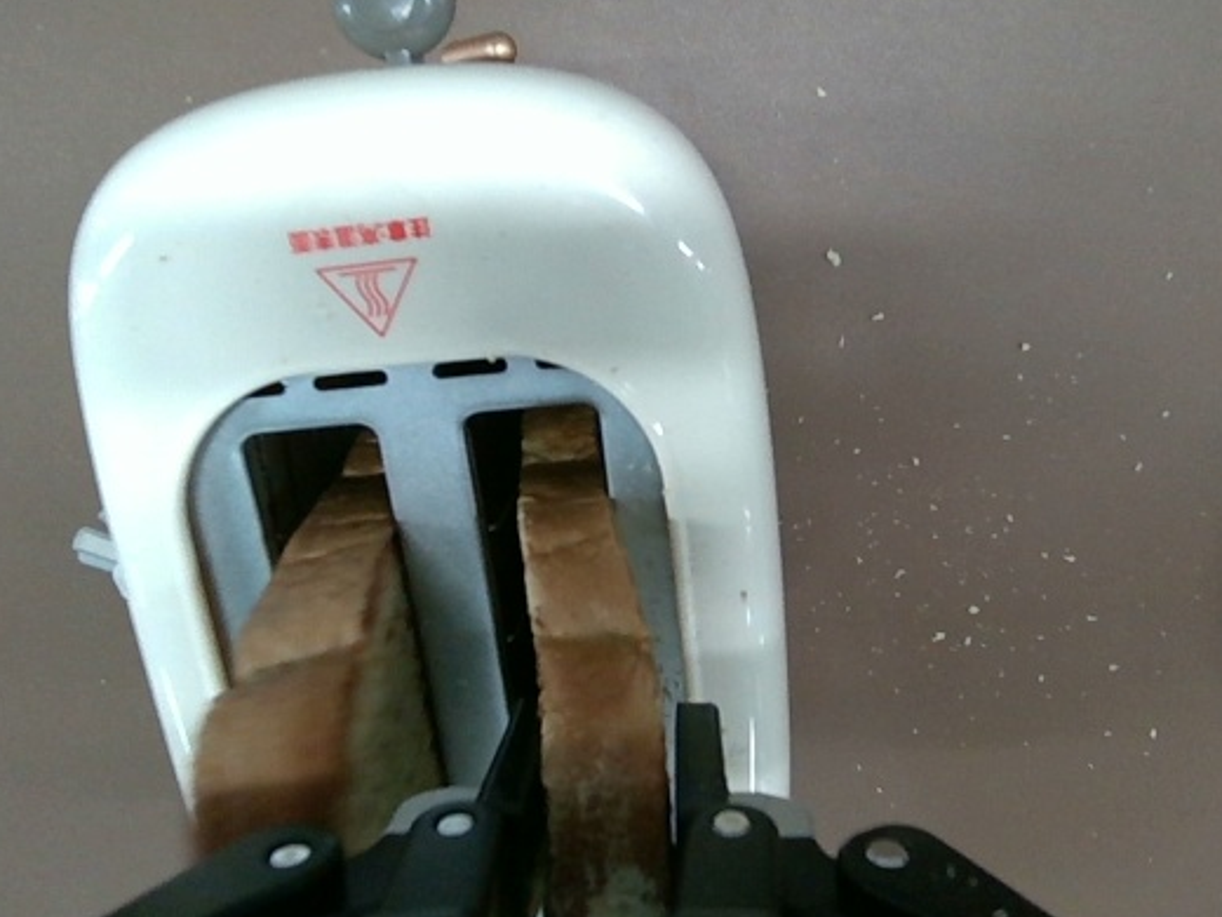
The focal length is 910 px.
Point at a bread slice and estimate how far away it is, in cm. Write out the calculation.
Pixel: (595, 650)
Edges: (540, 688), (657, 679)
Apparent span = sqrt((657 - 540)**2 + (688 - 679)**2) = 117 px
True span ~ 1.7 cm
Distance from the camera = focal length * true span / apparent span = 910 * 1.7 / 117 = 13.2 cm
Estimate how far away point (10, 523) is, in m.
0.35
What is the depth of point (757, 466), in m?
0.17
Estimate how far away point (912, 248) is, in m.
0.32
